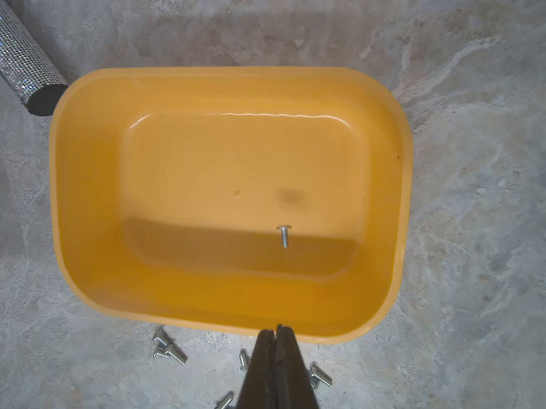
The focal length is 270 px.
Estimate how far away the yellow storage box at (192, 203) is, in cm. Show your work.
Real size ≈ 24.7 cm
Opposite edges: (51, 201), (409, 207)
Apparent size = √((409 − 51)² + (207 − 201)²) = 358 px
Distance = focal length × real size ÷ apparent size = 270 × 24.7 ÷ 358 = 18.6 cm
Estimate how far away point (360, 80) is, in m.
0.161
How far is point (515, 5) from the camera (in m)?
0.200
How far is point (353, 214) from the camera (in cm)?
22.9
